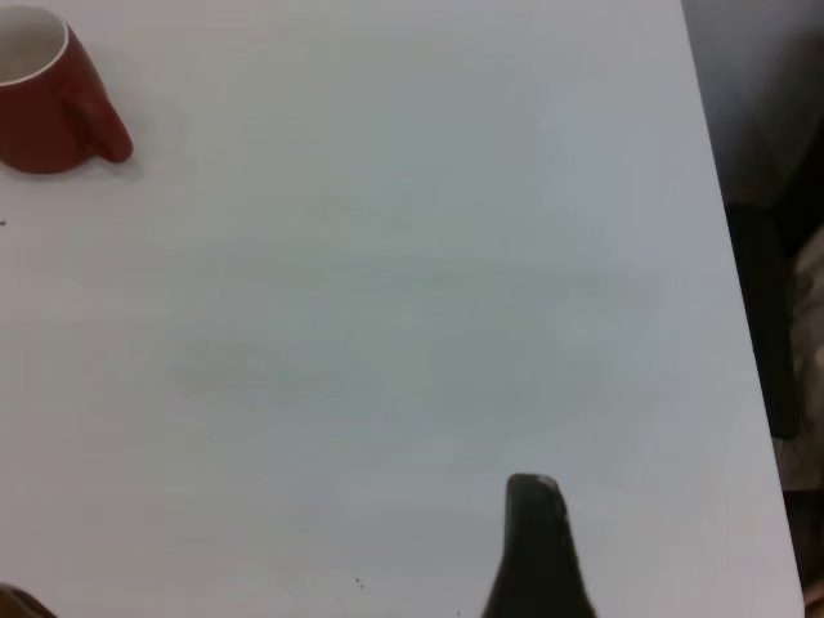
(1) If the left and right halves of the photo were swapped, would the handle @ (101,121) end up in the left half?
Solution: No.
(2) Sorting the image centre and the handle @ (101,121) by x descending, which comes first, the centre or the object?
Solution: The centre.
